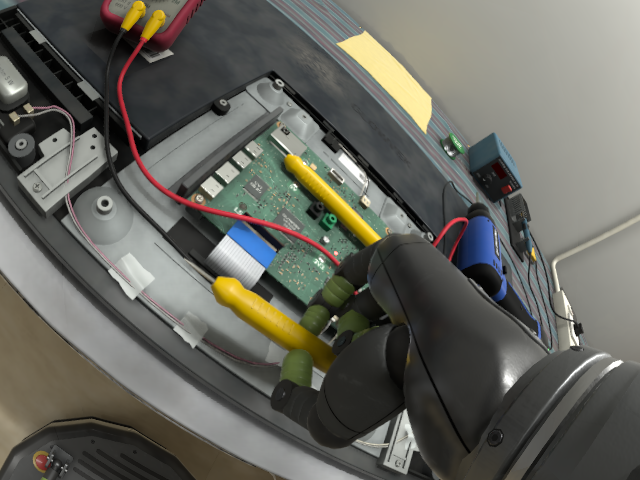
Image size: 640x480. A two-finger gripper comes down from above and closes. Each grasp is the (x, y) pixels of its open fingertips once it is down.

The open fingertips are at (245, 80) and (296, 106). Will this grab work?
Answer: Yes

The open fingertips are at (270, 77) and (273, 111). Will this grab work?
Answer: Yes

